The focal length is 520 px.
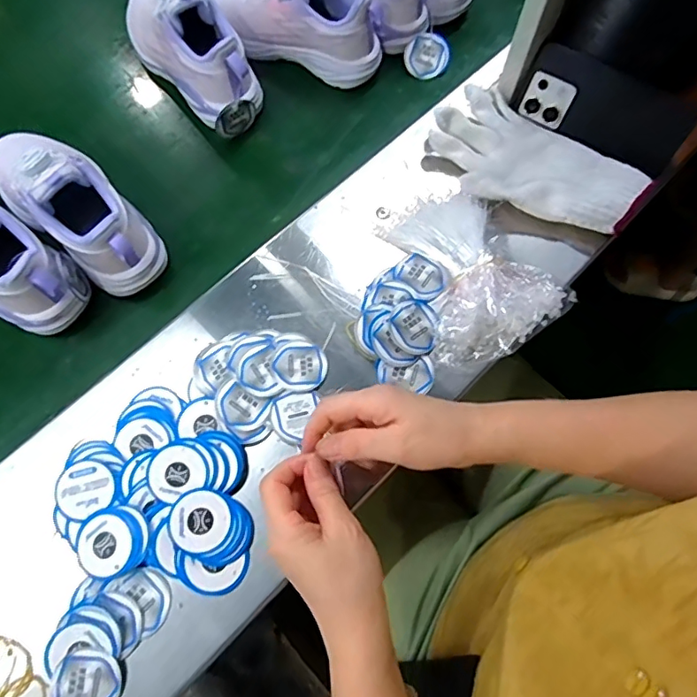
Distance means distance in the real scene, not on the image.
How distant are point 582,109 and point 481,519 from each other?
42.4cm

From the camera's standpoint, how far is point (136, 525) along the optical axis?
1.343 feet

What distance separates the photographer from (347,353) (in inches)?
18.44

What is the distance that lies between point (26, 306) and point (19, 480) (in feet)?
0.495

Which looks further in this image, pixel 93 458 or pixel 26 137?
pixel 26 137

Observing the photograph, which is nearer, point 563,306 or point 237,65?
point 563,306

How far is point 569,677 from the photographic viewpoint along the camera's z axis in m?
0.277

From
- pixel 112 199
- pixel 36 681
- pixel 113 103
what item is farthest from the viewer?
pixel 113 103

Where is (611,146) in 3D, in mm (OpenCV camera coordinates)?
(263, -202, 520)

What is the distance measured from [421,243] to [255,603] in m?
0.338

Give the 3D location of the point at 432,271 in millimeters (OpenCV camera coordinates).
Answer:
(79, -73, 492)

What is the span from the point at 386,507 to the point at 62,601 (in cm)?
28.8

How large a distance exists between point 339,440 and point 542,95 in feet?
1.371

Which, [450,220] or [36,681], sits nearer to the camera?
[36,681]

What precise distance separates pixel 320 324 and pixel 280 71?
13.67 inches

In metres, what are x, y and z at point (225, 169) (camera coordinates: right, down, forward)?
(-0.133, -0.195, 0.569)

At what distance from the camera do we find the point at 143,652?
39.1cm

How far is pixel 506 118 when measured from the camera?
1.778ft

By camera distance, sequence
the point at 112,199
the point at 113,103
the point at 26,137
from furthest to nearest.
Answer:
the point at 113,103 → the point at 26,137 → the point at 112,199

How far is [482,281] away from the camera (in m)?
0.464

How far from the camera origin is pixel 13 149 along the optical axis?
51.6cm

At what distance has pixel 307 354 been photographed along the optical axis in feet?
1.521

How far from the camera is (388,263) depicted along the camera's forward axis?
50.5cm
